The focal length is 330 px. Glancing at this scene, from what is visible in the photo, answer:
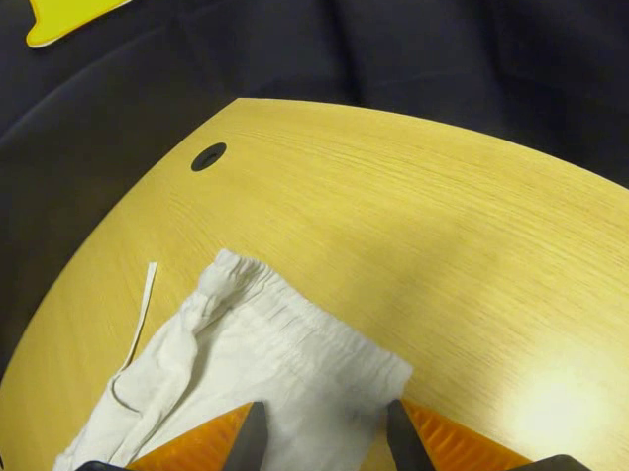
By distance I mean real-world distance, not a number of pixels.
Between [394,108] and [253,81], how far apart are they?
0.32 m

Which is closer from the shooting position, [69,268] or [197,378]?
[197,378]

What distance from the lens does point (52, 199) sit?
344 millimetres

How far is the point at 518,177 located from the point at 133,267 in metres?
0.40

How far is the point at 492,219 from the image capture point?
0.644 ft

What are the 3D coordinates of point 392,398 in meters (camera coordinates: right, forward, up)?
(0.042, 0.143, -0.096)

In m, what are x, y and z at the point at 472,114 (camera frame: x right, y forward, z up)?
(0.334, 0.577, 0.306)

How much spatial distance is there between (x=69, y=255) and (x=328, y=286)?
0.47m

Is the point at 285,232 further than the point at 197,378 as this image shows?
Yes

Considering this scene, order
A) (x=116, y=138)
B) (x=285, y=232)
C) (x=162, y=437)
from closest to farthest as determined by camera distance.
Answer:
1. (x=162, y=437)
2. (x=285, y=232)
3. (x=116, y=138)

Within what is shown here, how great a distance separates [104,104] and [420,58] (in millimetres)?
576

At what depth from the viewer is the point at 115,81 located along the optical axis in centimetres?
32.3

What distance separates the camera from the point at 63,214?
373mm

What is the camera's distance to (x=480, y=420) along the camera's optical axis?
118 mm

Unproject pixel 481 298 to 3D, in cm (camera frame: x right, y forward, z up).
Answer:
(9.8, 16.4, -3.9)

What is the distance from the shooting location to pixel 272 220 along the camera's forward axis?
0.915 ft

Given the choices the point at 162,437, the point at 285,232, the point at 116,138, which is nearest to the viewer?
the point at 162,437

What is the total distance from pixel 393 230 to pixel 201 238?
188mm

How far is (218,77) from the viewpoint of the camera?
0.45m

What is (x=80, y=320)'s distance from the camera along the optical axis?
12.07 inches

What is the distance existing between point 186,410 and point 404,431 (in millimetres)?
147

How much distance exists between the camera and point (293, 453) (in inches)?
5.13
